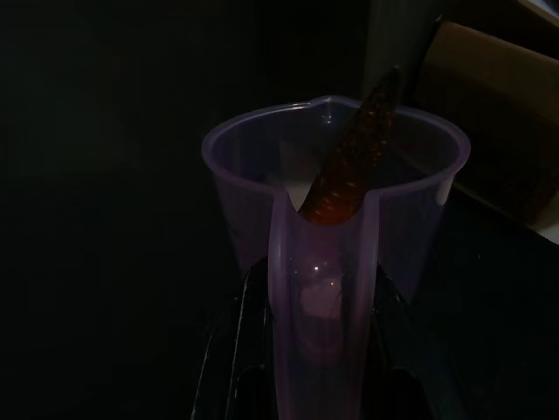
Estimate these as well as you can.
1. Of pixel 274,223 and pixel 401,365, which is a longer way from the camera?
pixel 274,223
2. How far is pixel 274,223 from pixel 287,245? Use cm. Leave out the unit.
0.6
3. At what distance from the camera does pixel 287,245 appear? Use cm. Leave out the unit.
8.2
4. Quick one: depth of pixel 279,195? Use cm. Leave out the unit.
9.1
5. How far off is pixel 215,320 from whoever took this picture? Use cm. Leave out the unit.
7.1
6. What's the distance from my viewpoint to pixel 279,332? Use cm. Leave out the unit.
7.8
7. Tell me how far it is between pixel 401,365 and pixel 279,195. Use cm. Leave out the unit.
4.8
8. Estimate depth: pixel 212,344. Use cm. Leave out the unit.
6.7
